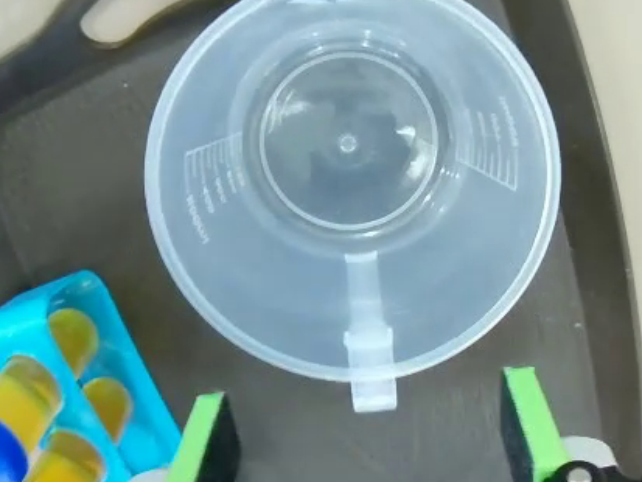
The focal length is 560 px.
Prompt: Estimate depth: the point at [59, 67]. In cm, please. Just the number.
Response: 22.4

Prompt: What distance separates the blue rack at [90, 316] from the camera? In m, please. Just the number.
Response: 0.235

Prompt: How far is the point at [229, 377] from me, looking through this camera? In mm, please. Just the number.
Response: 266

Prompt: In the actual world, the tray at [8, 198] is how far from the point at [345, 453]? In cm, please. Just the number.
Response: 21.2

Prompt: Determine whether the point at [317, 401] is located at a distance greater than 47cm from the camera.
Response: No.

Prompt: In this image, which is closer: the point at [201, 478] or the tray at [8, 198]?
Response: point at [201, 478]

